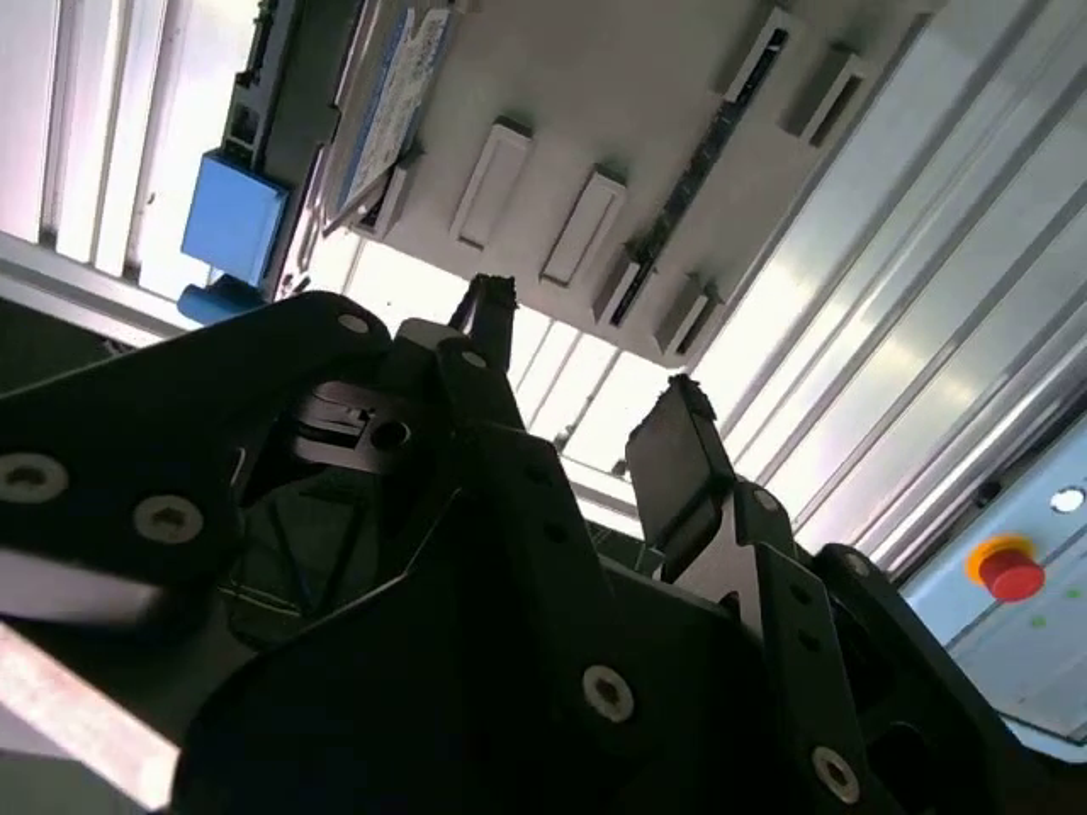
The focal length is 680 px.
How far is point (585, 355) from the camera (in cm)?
36.0
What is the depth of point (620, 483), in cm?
40.3
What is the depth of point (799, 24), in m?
0.253
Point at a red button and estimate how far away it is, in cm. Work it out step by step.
Location: (1013, 578)
Edge pixels: (991, 594), (1029, 557)
Apparent size = √((1029 − 991)² + (594 − 557)²) = 53 px
Actual size ≈ 2.8 cm
Distance from the camera = focal length × actual size / apparent size = 680 × 2.8 / 53 = 35.9 cm
